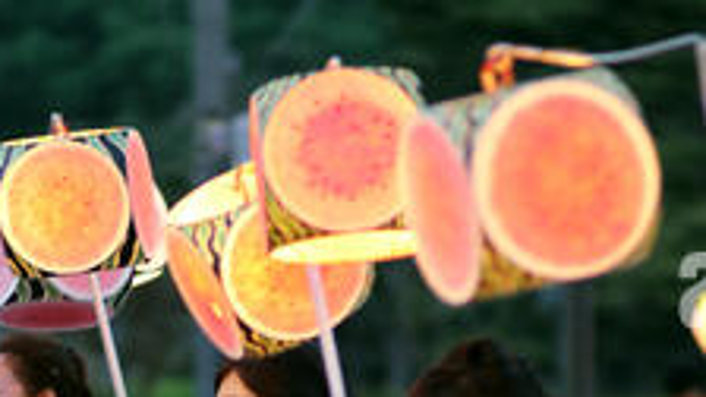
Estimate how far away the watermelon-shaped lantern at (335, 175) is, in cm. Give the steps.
Edge pixels: (335, 63), (335, 238)
Real span: about 26.1 cm
Apparent span = 238 - 63 = 175 px
Focal length: about 6150 px
Depth = focal length * real span / apparent span = 6150 * 26.1 / 175 = 917.2 cm
